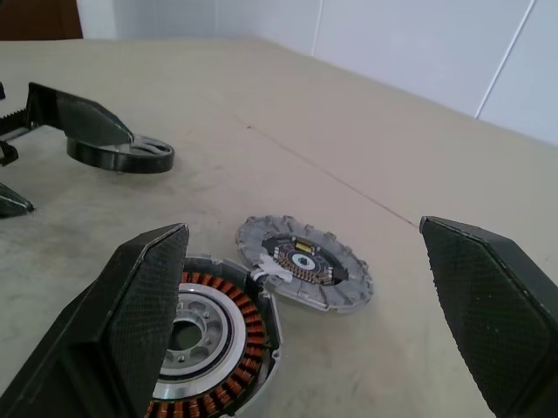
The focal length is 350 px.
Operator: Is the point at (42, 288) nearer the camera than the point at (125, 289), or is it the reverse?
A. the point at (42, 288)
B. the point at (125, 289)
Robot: B.
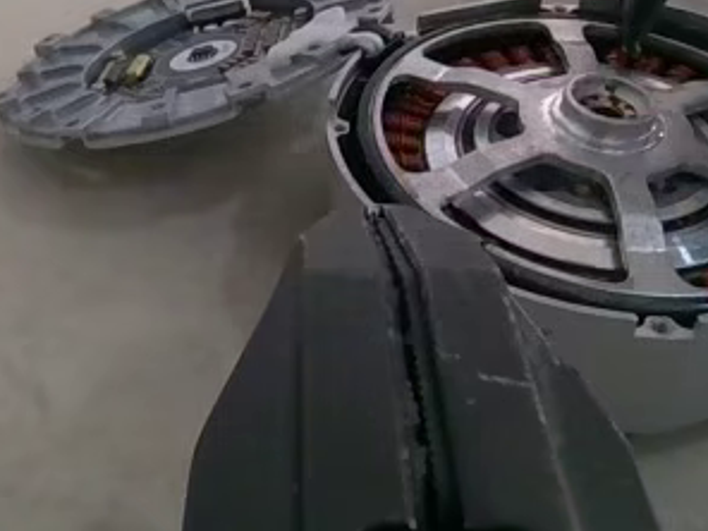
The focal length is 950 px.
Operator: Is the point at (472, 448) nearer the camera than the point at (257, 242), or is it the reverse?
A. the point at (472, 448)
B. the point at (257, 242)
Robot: A.
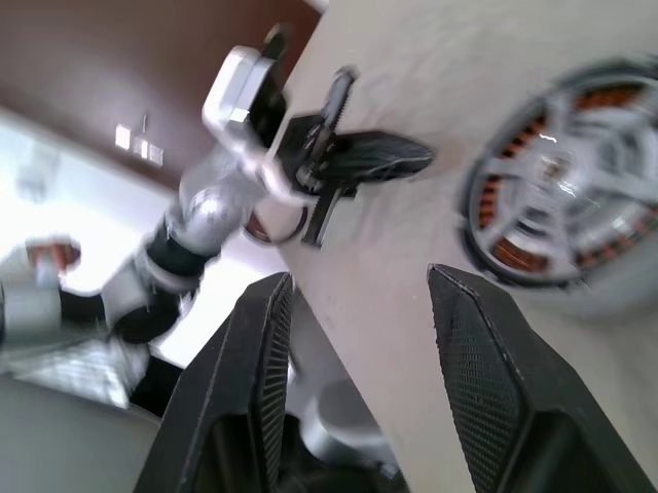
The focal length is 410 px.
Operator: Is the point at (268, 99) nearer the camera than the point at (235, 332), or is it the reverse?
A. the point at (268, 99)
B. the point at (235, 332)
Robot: B.
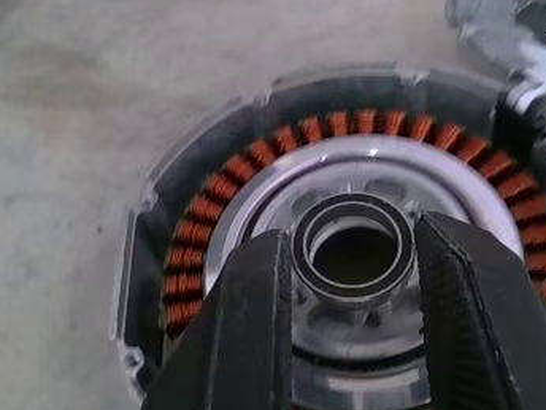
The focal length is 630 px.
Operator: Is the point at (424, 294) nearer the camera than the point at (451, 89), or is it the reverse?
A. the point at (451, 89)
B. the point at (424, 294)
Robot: B.
